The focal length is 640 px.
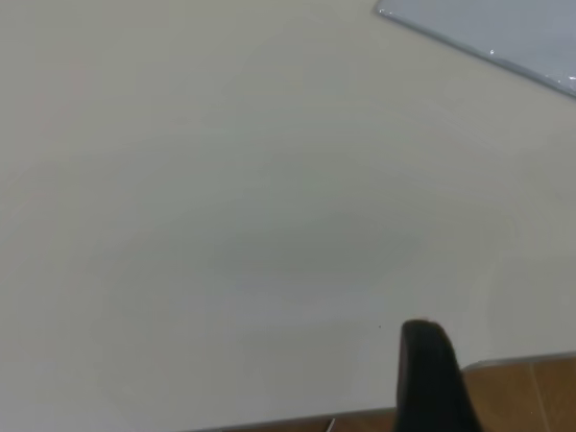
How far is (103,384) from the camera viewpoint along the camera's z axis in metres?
0.470

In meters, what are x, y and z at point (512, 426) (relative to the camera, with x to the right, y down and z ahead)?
(0.458, 0.430, 1.298)

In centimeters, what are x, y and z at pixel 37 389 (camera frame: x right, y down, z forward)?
(-18.1, 12.6, 47.2)

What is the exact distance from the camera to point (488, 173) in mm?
524

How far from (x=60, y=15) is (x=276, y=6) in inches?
8.14

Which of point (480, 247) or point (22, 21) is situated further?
point (22, 21)

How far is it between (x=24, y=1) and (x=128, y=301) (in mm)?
335

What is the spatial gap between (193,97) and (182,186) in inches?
3.54

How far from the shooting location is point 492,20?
1.935ft

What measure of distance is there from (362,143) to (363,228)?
0.261 feet

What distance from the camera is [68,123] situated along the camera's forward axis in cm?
57.1

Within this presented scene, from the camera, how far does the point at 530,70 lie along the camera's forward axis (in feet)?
1.847

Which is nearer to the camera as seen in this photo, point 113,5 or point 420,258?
point 420,258

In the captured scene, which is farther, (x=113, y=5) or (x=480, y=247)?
(x=113, y=5)

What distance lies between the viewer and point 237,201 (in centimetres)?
52.7

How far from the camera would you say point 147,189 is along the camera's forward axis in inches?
21.15

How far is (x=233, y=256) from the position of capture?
507 mm

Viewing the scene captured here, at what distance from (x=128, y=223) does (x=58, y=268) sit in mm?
63

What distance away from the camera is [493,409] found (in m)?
1.311

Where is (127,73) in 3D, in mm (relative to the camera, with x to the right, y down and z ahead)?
(-145, -130, 591)

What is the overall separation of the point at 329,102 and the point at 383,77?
0.055 meters
